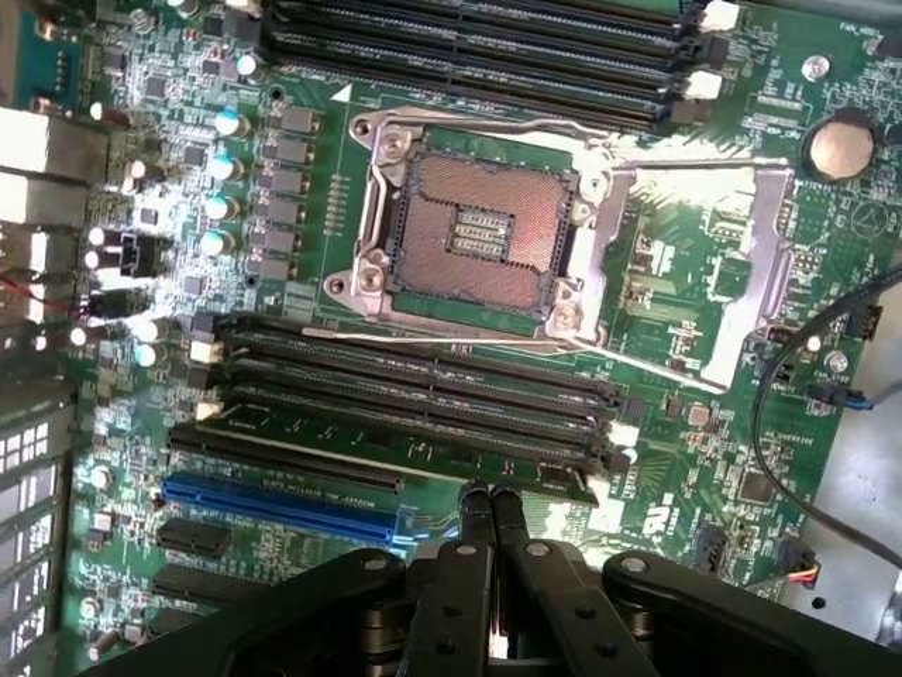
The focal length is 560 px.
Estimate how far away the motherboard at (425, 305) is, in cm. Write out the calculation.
Real size ≈ 29.2 cm
Edges: (67, 339), (888, 263)
Size in the image = √((888 - 67)² + (339 - 263)²) = 825 px
Distance from the camera = focal length · real size / size in the image = 560 · 29.2 / 825 = 19.8 cm
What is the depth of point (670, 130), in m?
0.18
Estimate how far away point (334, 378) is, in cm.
20.5
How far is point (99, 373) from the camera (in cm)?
21.2
